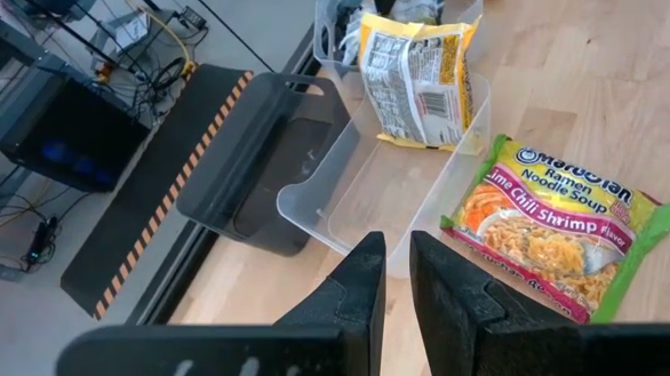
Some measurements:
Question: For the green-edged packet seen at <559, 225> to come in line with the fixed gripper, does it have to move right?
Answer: No

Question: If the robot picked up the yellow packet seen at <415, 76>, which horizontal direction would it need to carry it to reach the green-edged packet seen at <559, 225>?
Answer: Right

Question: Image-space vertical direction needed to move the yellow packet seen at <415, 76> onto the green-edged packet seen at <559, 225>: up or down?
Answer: Down

